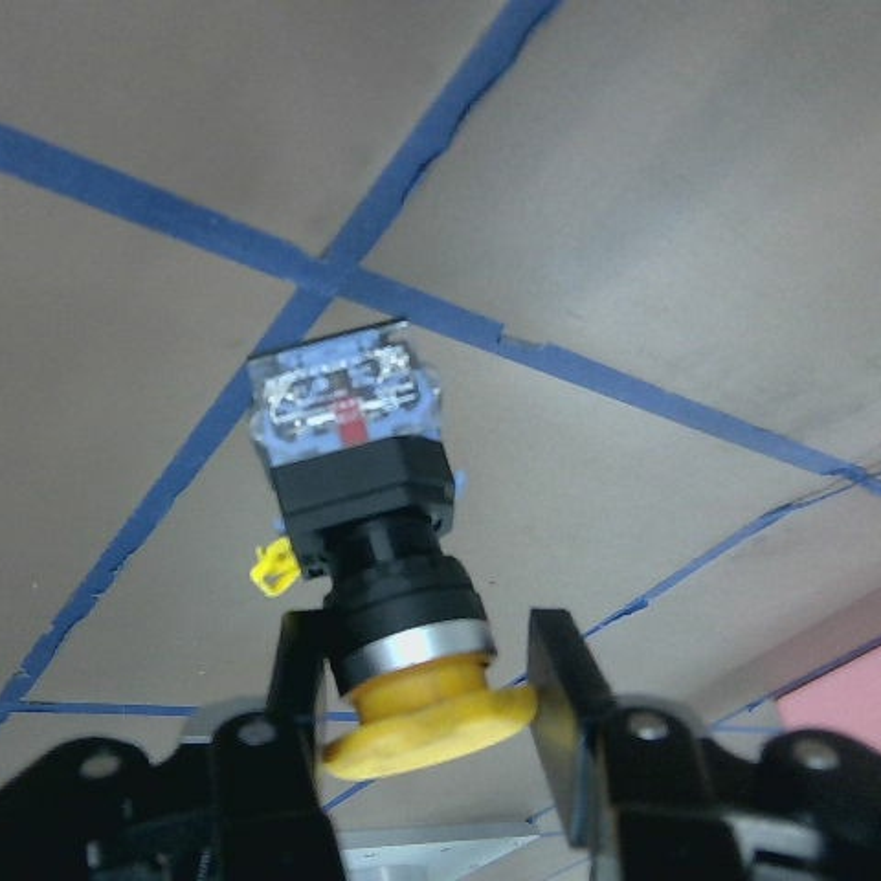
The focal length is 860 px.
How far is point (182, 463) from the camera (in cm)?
24.9
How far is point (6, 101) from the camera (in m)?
0.157
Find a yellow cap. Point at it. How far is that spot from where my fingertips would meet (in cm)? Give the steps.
Where the fingertips would meet: at (429, 646), depth ~ 15.9 cm
Yellow cap: at (428, 714), depth ~ 13.2 cm
Forward = object depth - fingertip depth = 13.2 - 15.9 = -2.7 cm
Right of the fingertips ~ -0.2 cm
Down from the fingertips ~ 0.4 cm
Total distance = sqrt(forward**2 + right**2 + down**2) = sqrt((-2.7)**2 + (-0.2)**2 + 0.4**2) = 2.7 cm
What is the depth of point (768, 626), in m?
0.474
